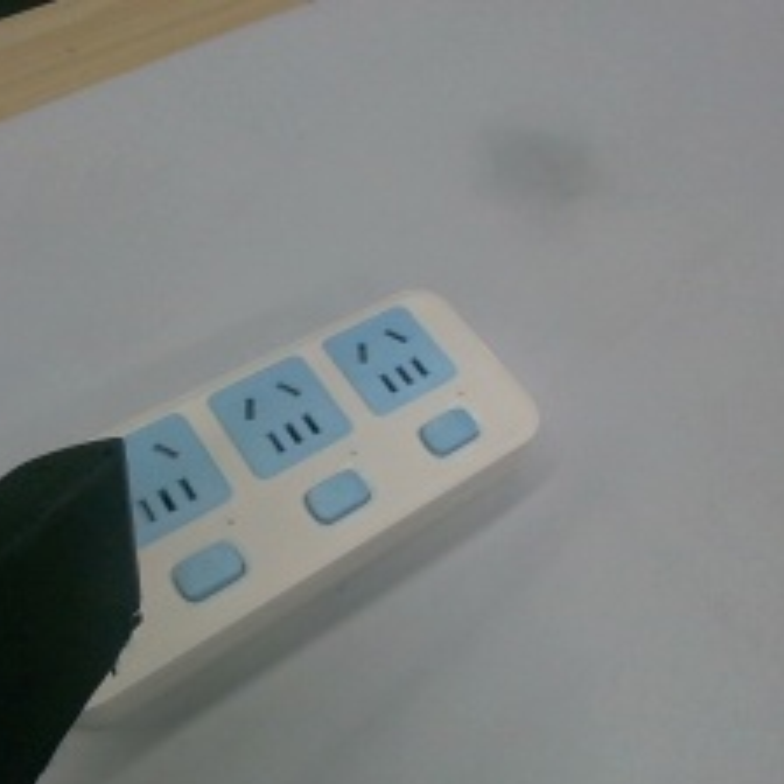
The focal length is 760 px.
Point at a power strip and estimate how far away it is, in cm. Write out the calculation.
Location: (330, 446)
Edge pixels: (204, 390), (327, 586)
Size in pixels = sqrt((327 - 204)^2 + (586 - 390)^2) = 231 px
Actual size ≈ 7.1 cm
Distance = focal length * actual size / size in pixels = 760 * 7.1 / 231 = 23.4 cm
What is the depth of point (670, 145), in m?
0.38
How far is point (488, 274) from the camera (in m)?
0.32
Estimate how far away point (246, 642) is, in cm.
23.0
